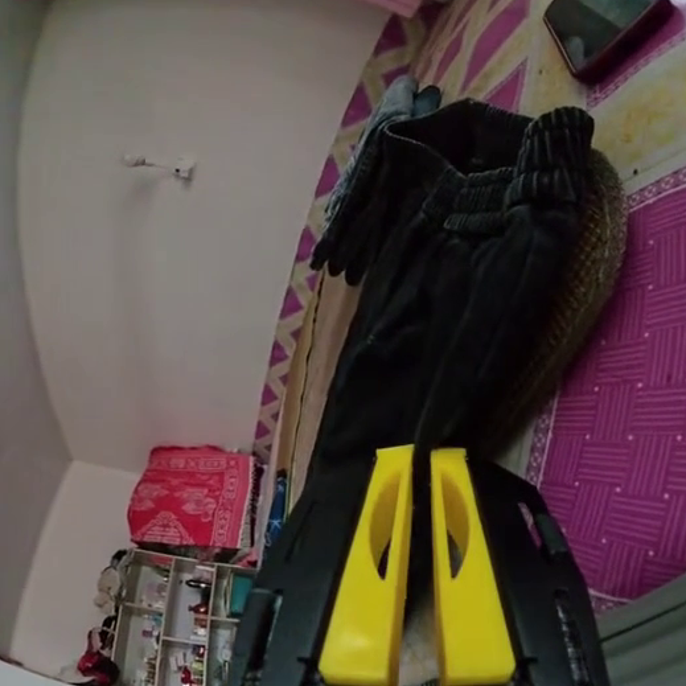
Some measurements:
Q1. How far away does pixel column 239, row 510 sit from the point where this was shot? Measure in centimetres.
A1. ~338.2 centimetres

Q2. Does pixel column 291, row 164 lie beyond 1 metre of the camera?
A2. yep

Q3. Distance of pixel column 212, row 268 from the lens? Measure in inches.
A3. ~110.1 inches

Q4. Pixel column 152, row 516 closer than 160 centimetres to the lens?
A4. nope

